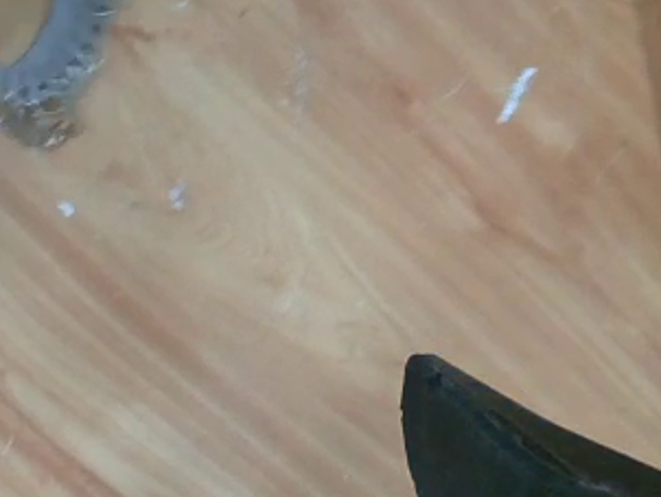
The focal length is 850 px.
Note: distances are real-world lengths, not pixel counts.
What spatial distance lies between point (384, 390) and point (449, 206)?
0.079m

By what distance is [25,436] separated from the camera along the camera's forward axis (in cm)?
30.8

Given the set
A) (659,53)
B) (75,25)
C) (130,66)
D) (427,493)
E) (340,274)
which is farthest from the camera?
(659,53)

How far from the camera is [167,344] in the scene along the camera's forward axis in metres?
0.324

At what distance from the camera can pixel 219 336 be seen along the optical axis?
0.330 metres

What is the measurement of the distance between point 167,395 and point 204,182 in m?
0.084

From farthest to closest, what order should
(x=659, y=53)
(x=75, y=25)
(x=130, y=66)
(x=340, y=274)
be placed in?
(x=659, y=53), (x=340, y=274), (x=130, y=66), (x=75, y=25)

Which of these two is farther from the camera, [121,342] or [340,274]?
[340,274]

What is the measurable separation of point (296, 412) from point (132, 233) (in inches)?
3.77

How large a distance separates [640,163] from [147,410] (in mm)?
228

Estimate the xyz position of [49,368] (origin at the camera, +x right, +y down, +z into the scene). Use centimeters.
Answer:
(-10.7, 4.6, 31.1)

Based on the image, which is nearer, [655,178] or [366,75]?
[366,75]

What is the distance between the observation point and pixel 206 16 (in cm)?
32.9

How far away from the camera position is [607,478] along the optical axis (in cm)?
9.6

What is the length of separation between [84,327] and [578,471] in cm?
24.8

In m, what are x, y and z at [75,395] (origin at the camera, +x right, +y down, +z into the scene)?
(-0.097, 0.056, 0.314)

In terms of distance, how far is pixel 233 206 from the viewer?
0.332 m

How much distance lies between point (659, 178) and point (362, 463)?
0.172 meters

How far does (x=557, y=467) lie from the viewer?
99mm

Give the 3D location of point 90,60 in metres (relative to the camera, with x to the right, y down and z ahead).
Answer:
(-0.089, -0.071, 0.309)

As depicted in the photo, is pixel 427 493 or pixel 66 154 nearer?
pixel 427 493

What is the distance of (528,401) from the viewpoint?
366mm

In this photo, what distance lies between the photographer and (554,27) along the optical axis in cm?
37.0
